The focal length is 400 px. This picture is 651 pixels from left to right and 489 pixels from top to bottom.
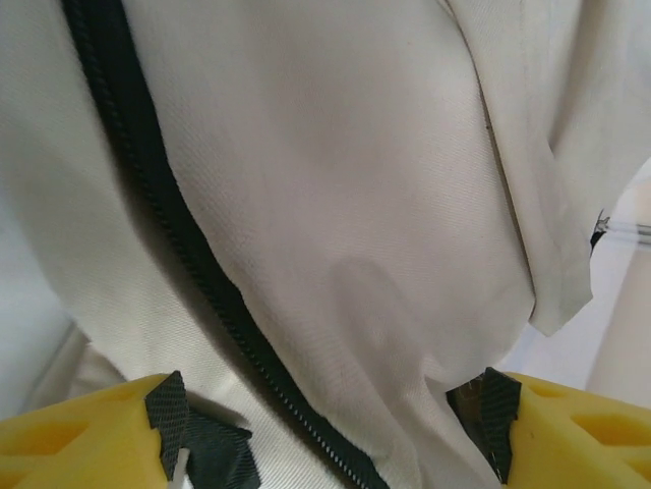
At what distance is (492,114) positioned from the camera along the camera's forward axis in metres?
0.18

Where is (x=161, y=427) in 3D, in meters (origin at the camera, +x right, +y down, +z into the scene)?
(-0.034, 0.038, 0.082)

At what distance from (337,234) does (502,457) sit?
94 millimetres

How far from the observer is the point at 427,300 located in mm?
185

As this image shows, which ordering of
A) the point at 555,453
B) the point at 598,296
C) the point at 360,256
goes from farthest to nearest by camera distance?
the point at 598,296, the point at 360,256, the point at 555,453

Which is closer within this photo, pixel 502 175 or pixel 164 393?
pixel 164 393

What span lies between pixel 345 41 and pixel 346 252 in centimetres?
8.0

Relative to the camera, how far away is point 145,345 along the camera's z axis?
0.13 metres

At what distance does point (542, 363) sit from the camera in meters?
0.52

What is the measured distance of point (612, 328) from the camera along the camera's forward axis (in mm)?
771

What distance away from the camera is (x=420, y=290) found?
0.598 ft

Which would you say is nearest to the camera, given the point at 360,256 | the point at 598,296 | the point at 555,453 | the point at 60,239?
the point at 555,453

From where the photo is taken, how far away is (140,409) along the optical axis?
2.93 inches

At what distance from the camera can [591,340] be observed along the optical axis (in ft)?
2.22

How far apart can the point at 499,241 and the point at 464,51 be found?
0.308 ft

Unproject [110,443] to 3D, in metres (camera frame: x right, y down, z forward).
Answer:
(-0.035, 0.033, 0.064)

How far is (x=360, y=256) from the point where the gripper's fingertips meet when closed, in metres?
0.08

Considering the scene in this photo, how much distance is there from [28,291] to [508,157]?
20.2cm

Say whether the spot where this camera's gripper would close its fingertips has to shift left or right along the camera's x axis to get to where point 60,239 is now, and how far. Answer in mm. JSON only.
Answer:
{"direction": "left", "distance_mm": 83}

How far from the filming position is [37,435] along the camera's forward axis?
6.8 centimetres

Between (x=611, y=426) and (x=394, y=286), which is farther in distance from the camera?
(x=394, y=286)

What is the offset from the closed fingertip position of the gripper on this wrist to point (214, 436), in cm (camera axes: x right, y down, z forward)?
(-4.1, 3.2, 4.4)

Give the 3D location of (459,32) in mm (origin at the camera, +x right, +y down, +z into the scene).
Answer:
(55, -87, 164)

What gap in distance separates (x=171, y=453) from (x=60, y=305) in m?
0.08

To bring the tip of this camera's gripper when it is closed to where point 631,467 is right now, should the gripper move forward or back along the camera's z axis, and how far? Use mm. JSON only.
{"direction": "back", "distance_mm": 37}

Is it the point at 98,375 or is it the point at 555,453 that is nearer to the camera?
the point at 555,453
